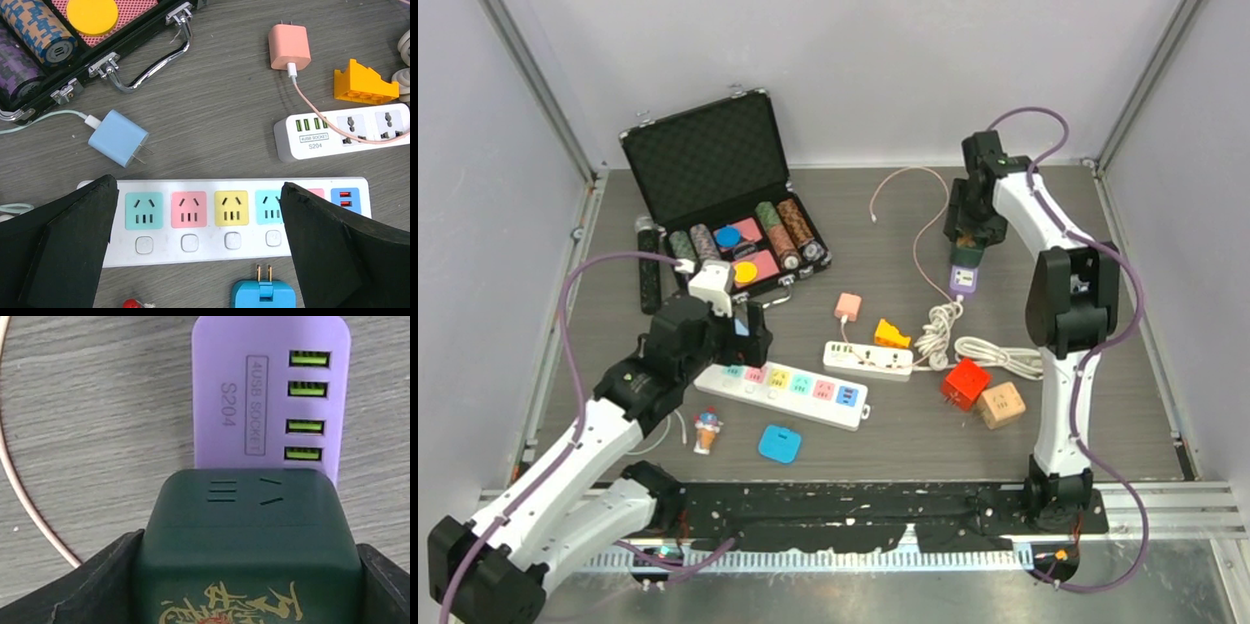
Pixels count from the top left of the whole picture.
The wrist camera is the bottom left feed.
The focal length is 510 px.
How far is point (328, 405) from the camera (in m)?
0.157
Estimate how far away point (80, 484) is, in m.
0.208
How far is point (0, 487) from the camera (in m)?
0.209
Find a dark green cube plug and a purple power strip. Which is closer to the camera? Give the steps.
Dark green cube plug: pixel (248, 563), depth ≈ 11.9 cm
Purple power strip: pixel (269, 387), depth ≈ 15.6 cm
Depths: 11.9 < 15.6
Closer: dark green cube plug
